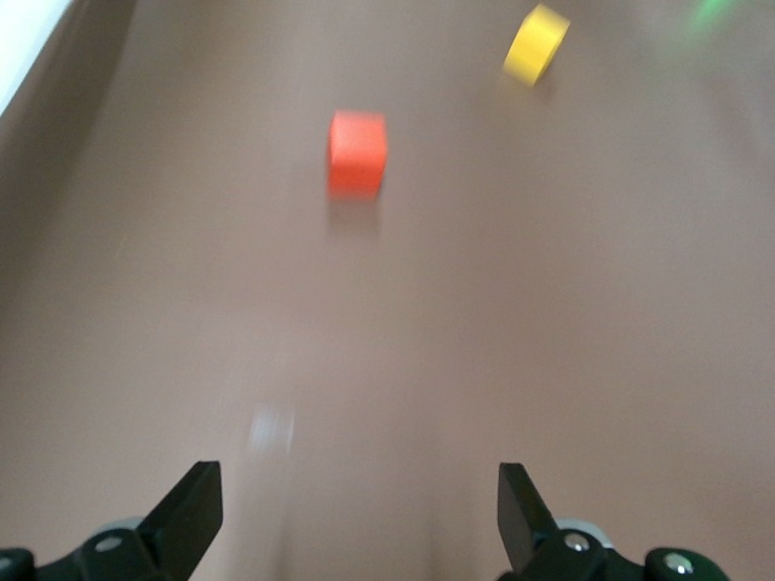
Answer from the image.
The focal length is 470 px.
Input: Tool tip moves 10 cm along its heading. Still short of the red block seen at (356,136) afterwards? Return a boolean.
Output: true
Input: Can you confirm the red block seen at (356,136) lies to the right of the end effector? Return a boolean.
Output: false
